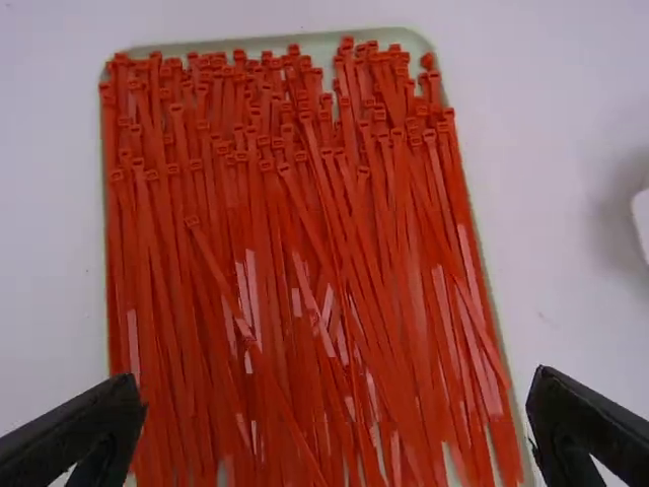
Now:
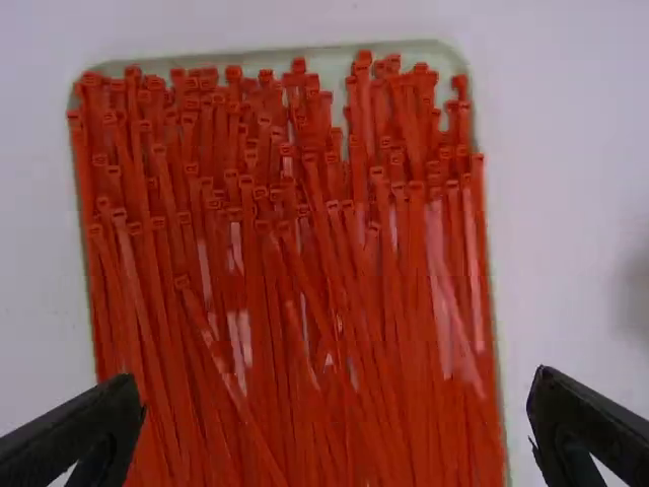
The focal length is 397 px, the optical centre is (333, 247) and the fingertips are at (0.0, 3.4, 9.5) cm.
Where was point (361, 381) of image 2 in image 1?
[362, 311]
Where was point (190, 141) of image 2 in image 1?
[202, 104]
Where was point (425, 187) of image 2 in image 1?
[406, 137]
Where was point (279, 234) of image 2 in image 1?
[280, 174]
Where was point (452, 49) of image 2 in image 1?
[421, 36]
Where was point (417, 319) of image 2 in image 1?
[409, 248]
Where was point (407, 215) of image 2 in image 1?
[392, 158]
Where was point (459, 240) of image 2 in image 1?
[440, 178]
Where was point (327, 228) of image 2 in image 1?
[322, 170]
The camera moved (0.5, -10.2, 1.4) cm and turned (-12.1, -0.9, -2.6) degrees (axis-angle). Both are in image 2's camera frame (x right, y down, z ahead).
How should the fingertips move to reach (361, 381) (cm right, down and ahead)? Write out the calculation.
Same point in image 1: (362, 311)
Lens distortion: small
Without the rotation = (362, 311) rotated by (12.1, 0.9, 2.6) degrees = (367, 228)
Shift in y = 228 - 381 = -153 px
Pixels from centre = 228 - 247 = -19 px
Depth = (focal length * move down - pixels from centre * move ahead) / shift = (397 * (-10.2) - (-19) * 1.4) / (-153) = (-4049.4 - (-26.6)) / (-153) = -4022.8 / (-153) = 26.3 cm
Right of the camera = (x - centre x) * depth / focal length = (361 - 333) * 26.3 / 397 = 1.9 cm
Down from the camera = (y - centre y) * depth / focal length = (381 - 247) * 26.3 / 397 = 8.9 cm
Offset = (right, down, depth) - fingertips = (1.9, 8.9, 26.3) - (0.0, 3.4, 9.5) = (1.9, 5.5, 16.8) cm
Between the fingers? no
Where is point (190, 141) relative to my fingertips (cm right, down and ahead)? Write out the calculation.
Same point in image 1: (202, 104)
Lens distortion: small
Without the rotation = (202, 104) rotated by (12.1, 0.9, 2.6) degrees = (204, -6)
Shift in y = -6 - 141 = -147 px
Pixels from centre = -6 - 247 = -253 px
Depth = (focal length * move down - pixels from centre * move ahead) / shift = (397 * (-10.2) - (-253) * 1.4) / (-147) = (-4049.4 - (-354.2)) / (-147) = -3695.2 / (-147) = 25.1 cm
Right of the camera = (x - centre x) * depth / focal length = (190 - 333) * 25.1 / 397 = -9.0 cm
Down from the camera = (y - centre y) * depth / focal length = (141 - 247) * 25.1 / 397 = -6.7 cm
Offset = (right, down, depth) - fingertips = (-9.0, -6.7, 25.1) - (0.0, 3.4, 9.5) = (-9.0, -10.1, 15.6) cm
Between the fingers? no
